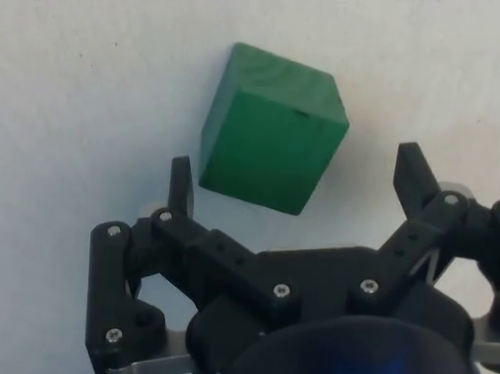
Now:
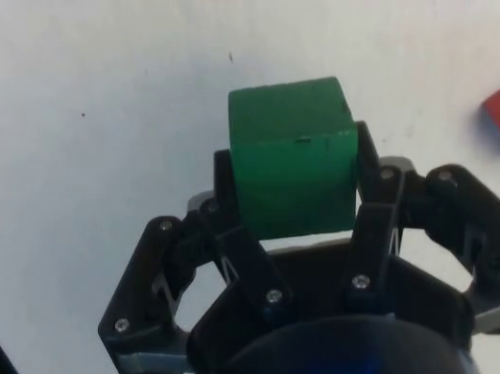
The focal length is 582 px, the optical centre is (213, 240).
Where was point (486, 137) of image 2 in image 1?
out of view
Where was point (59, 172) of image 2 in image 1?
out of view
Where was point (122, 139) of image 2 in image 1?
out of view
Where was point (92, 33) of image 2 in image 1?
out of view
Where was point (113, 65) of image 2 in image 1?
out of view
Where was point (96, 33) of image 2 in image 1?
out of view
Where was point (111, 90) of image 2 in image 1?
out of view
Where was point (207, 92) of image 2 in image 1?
out of view
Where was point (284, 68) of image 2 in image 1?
out of view
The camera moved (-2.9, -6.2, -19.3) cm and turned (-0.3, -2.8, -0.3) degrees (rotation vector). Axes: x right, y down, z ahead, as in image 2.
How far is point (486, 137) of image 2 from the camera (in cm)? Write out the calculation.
In image 1: out of view, so can't triangulate
Depth ≈ 40.6 cm
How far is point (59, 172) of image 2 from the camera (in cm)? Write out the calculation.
In image 1: out of view, so can't triangulate
Depth ≈ 45.4 cm
